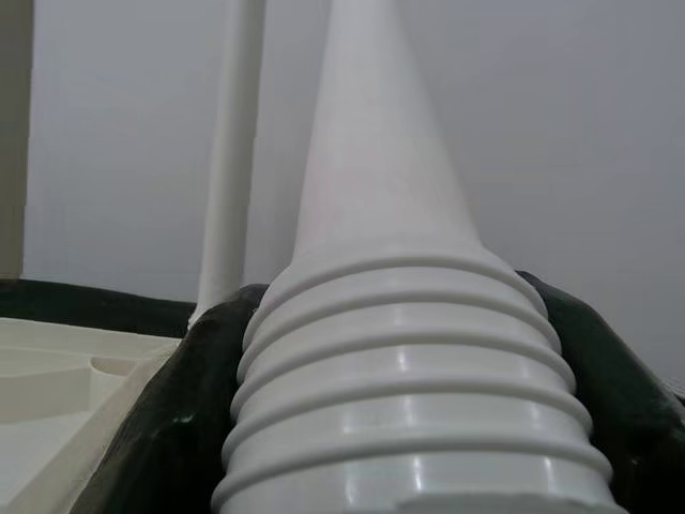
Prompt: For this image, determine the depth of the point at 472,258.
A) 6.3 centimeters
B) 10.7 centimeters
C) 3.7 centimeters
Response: A

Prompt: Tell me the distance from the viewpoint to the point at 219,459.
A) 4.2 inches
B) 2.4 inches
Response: B

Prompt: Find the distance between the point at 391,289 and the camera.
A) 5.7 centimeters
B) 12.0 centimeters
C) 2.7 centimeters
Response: A

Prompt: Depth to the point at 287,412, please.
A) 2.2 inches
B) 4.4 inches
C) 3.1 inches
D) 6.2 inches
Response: A

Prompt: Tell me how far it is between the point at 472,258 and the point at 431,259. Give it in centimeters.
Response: 0.6 centimeters.

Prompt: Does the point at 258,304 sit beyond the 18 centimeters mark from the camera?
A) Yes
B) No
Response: B

